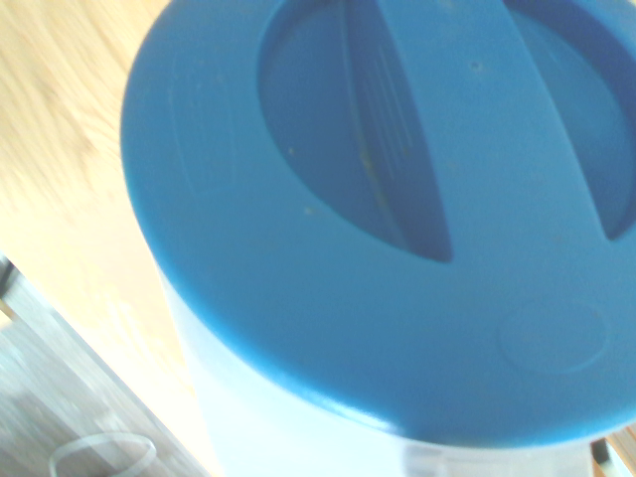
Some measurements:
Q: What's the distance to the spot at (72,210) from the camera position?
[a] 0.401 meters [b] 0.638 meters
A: a
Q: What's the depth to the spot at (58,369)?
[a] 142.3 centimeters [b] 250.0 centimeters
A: a
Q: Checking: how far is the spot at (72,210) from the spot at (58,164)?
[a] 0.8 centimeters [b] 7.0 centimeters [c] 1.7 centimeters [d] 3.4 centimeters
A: d
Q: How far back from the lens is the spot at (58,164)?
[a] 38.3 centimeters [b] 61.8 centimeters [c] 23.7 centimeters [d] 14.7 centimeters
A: a
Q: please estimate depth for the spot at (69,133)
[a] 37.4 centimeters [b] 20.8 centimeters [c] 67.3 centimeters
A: a
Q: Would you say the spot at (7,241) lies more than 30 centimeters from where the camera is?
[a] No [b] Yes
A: b
